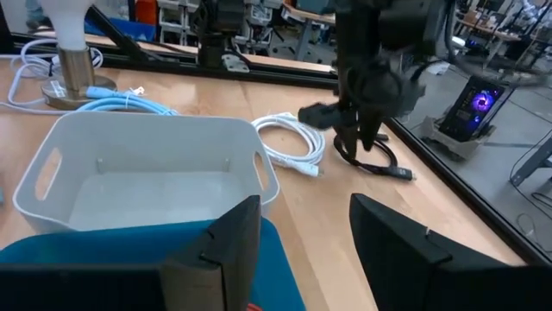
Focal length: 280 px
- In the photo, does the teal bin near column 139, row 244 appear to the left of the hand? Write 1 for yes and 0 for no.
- 1
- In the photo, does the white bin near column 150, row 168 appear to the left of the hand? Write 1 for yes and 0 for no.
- 1
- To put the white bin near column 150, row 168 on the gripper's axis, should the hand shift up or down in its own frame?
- Down.
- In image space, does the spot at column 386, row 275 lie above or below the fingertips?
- Below.
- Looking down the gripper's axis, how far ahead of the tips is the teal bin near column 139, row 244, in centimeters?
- About 8.0 cm.
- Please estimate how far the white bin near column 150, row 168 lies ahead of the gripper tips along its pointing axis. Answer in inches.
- About 8.5 in.
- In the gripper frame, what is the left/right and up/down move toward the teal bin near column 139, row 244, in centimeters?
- Left: 11.6 cm, then down: 8.2 cm.
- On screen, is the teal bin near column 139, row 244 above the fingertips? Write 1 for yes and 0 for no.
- 0.
